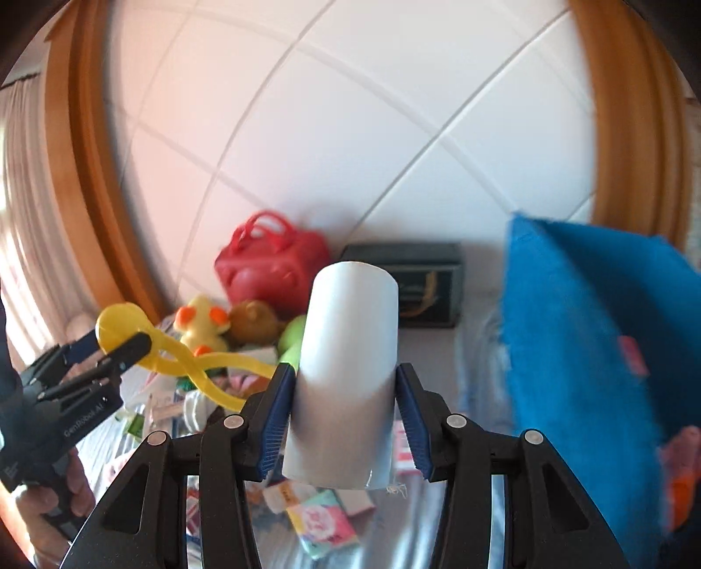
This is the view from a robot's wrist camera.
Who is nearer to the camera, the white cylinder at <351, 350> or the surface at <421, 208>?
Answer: The white cylinder at <351, 350>
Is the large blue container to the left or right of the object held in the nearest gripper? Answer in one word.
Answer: Right
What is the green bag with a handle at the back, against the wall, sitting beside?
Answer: The bag is red; it's beside a dark box.
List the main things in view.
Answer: White cylinder, red bag, dark box, blue bin, yellow tongs-like object, toys, grippers, curtain.
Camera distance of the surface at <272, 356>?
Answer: 20.6 inches
